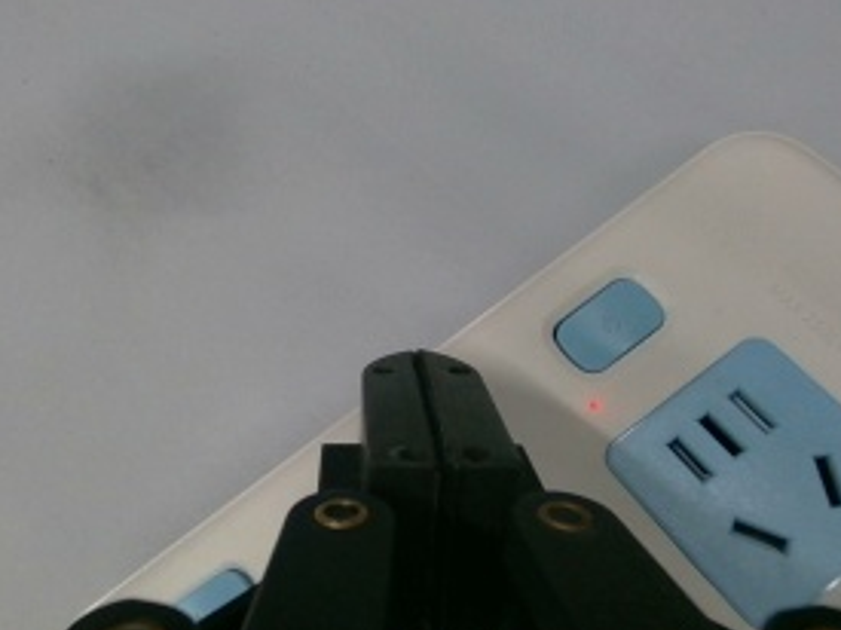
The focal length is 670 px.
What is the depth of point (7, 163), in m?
0.19
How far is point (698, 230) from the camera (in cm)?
11.7
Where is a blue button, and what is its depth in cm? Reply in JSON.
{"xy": [616, 319], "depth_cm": 11.4}
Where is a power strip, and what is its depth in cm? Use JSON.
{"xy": [741, 386], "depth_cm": 10.6}
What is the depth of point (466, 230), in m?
0.15
